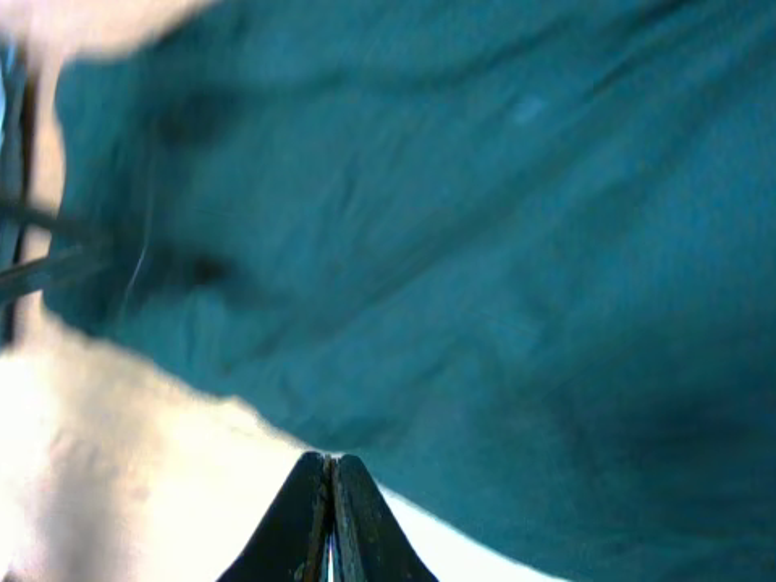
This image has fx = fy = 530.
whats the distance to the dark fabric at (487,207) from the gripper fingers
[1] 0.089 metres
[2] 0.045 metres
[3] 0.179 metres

[3]

